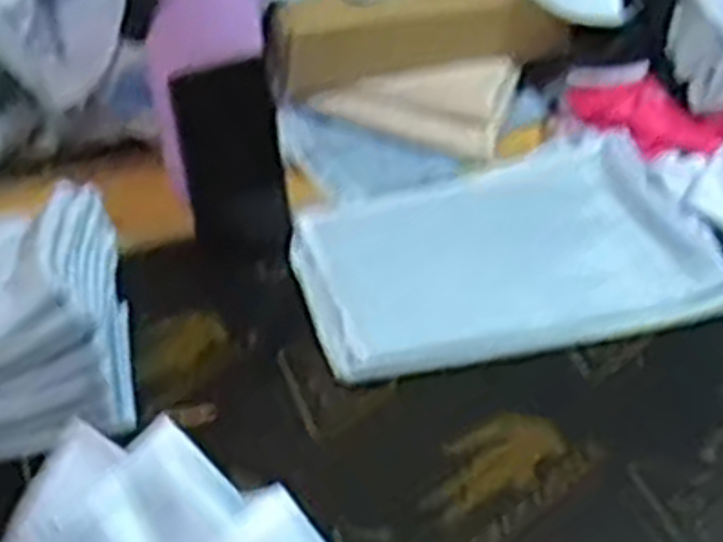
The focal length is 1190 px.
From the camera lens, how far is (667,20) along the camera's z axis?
3.282ft

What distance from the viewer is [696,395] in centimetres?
85.5

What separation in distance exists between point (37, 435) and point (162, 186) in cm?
32.1

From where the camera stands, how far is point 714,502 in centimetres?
77.7

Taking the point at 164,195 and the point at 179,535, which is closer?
the point at 179,535

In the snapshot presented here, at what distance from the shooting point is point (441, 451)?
31.75 inches

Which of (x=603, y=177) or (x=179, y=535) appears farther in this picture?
(x=603, y=177)

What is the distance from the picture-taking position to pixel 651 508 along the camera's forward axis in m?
0.775

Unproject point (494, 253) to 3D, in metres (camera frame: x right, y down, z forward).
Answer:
(0.101, -0.013, 0.945)

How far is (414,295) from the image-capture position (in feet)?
2.976

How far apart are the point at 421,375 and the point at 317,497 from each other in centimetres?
13.2

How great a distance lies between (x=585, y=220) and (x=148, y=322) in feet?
1.158

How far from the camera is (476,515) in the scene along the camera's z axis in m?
0.767

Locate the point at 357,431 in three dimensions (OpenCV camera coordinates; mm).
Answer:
(-3, 111, 819)

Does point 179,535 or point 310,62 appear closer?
point 179,535

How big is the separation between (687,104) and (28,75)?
538mm

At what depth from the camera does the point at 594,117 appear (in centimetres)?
104.8

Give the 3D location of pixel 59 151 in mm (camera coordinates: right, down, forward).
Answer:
(-265, -105, 1033)

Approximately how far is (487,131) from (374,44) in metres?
0.119

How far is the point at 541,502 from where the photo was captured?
774 millimetres

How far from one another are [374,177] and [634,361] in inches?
10.90
